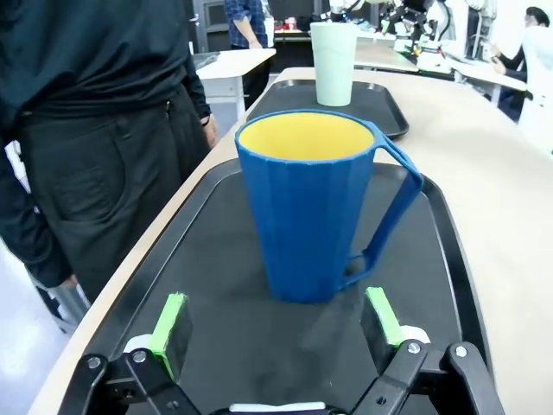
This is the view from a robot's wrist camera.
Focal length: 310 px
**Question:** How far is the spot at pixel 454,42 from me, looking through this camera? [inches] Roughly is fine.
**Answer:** 100

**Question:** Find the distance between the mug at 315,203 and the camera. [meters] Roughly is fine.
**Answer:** 0.16

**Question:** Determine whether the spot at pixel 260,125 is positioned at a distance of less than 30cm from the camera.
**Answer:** Yes

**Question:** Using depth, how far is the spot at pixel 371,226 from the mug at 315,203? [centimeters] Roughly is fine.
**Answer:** 14

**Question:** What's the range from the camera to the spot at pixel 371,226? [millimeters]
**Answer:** 281

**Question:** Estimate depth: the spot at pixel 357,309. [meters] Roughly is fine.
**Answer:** 0.21

